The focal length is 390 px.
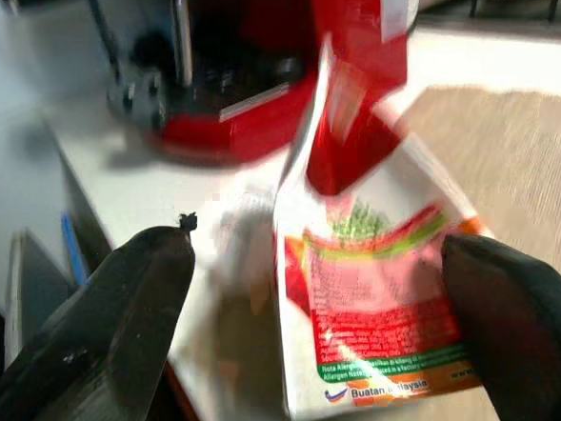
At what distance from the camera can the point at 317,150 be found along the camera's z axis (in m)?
0.147

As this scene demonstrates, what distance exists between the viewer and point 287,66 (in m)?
0.316

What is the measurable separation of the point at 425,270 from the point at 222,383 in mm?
105

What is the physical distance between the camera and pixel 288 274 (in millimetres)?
111

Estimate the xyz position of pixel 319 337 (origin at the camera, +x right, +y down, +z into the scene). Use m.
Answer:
(0.010, 0.034, 0.102)

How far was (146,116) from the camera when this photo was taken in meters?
0.288

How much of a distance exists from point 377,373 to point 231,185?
21.1 centimetres

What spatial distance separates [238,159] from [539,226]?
200 millimetres

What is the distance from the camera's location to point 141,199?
0.301 metres

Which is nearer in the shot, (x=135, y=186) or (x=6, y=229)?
(x=135, y=186)

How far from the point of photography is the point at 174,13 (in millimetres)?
248

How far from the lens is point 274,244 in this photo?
119 mm

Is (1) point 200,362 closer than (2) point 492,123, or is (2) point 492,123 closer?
(1) point 200,362

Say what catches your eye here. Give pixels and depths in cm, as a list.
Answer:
- carton [375,266]: 11.9 cm

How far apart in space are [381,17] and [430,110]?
0.296ft

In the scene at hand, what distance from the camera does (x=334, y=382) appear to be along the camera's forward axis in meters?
0.095

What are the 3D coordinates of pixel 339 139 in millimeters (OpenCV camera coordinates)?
(23, -27, 148)

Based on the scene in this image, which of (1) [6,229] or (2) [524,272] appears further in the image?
(1) [6,229]
